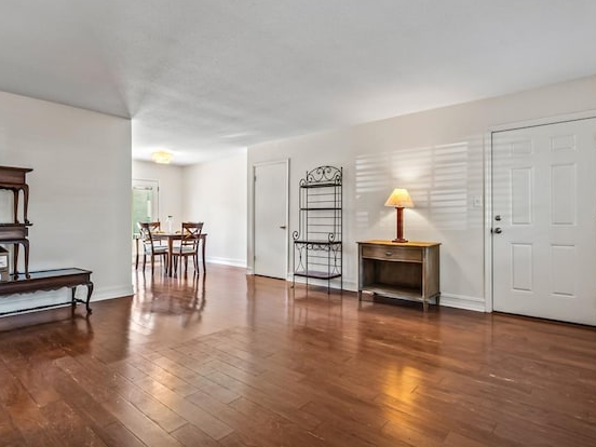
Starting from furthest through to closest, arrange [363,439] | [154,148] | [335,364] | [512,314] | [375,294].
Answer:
[154,148], [375,294], [512,314], [335,364], [363,439]

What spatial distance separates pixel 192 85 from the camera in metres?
3.61

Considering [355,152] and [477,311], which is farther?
[355,152]

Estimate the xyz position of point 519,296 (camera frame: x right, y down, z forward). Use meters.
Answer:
(2.34, 0.76, 3.84)

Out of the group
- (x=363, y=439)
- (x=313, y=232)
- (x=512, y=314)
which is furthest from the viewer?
(x=313, y=232)

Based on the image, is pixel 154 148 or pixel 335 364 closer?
pixel 335 364

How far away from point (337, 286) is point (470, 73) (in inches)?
129

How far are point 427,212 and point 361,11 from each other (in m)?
2.77

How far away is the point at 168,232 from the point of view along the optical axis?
6.99 m

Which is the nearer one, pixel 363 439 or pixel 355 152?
pixel 363 439

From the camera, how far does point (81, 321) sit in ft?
12.1

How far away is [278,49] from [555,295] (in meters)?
3.53

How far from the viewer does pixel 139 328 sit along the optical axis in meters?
3.42

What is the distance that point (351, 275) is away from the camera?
522cm

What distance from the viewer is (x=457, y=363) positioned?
8.61 ft

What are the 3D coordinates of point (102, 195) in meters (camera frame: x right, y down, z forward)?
(-2.50, -0.35, 4.61)

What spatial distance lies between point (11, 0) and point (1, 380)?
239 cm

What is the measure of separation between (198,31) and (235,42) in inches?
11.6

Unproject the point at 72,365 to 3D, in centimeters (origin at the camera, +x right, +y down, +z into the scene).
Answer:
(-159, 100, 259)

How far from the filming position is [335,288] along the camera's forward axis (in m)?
5.34

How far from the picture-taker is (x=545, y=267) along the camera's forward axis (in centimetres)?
367

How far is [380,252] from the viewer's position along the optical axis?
14.4 ft

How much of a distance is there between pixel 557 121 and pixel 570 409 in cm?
277
